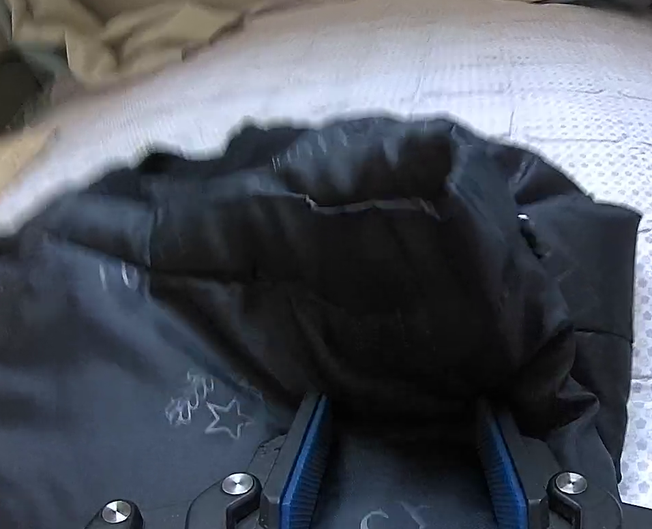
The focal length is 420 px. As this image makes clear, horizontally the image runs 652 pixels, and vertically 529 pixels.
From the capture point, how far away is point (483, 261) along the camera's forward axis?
0.307 feet

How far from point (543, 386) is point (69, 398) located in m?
0.155

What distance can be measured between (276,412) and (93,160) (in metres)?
0.463

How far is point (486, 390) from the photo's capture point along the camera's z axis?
0.332 ft

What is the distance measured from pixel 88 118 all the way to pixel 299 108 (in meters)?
0.469

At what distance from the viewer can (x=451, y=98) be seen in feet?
0.955

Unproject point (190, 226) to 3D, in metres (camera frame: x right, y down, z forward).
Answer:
(-0.046, -0.013, 0.139)

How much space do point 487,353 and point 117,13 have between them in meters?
1.044

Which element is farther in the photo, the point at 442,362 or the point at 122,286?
the point at 122,286

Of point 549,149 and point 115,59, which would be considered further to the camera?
point 115,59

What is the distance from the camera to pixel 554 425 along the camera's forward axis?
9.5cm

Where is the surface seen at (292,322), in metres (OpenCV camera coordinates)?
(-0.010, 0.017, 0.123)

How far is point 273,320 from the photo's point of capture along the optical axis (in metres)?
0.126

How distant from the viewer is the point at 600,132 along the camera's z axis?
216 millimetres

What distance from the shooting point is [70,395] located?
13.0 cm

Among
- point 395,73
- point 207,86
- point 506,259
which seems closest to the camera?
point 506,259

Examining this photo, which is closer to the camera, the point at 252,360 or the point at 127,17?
the point at 252,360

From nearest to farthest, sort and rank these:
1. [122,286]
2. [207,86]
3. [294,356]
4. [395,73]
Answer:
1. [294,356]
2. [122,286]
3. [395,73]
4. [207,86]

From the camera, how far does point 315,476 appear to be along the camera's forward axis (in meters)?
0.092

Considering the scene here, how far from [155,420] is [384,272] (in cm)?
8.6

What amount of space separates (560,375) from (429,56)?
0.358 m

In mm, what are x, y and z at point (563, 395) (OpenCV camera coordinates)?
(61, 34, 95)

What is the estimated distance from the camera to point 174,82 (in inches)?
21.21
